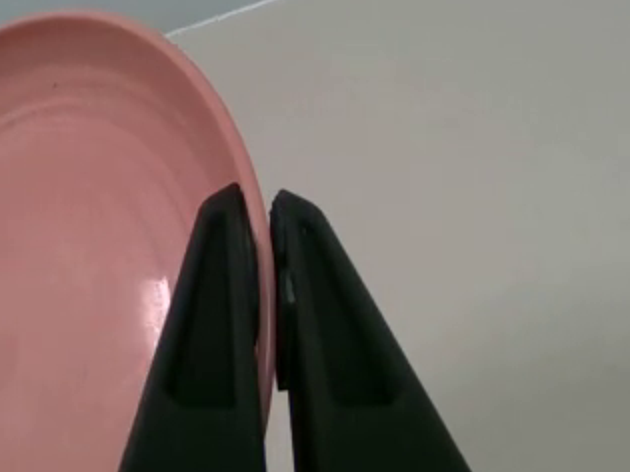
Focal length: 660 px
how far apart point (549,201) and point (77,239)
Give it in cm. Format: JSON -> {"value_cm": 27.8}
Measure how much further back point (477,183) is relative to point (601,425). Give it in cm. Format: JSON -> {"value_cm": 11.8}
Distance from point (381,391) to point (85,427)? Give it in cm. Format: JSON -> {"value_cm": 8.2}
I'd like the distance from the camera to point (381,391). Give it in cm. Format: JSON -> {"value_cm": 8.6}
